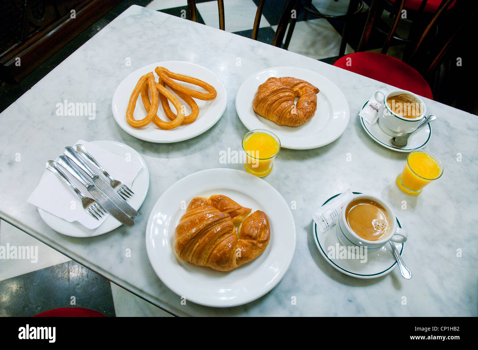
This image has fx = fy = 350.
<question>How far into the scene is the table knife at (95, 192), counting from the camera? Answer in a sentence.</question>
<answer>The z-distance from the camera to the table knife at (95, 192) is 58.3 centimeters.</answer>
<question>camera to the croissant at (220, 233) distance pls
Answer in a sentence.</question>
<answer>The croissant at (220, 233) appears at a camera distance of 51.9 centimeters.</answer>
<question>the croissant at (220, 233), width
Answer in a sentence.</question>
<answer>To fit around the croissant at (220, 233), the fingers should spread 14.1 centimeters.</answer>
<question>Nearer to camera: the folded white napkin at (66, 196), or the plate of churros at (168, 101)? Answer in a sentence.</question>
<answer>Of the folded white napkin at (66, 196) and the plate of churros at (168, 101), the shallower in depth is the folded white napkin.</answer>
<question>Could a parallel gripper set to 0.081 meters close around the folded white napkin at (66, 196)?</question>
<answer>no</answer>
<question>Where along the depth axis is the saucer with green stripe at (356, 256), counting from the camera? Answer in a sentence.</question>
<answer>Along the camera's viewing axis, the saucer with green stripe at (356, 256) is 54.6 centimeters out.</answer>
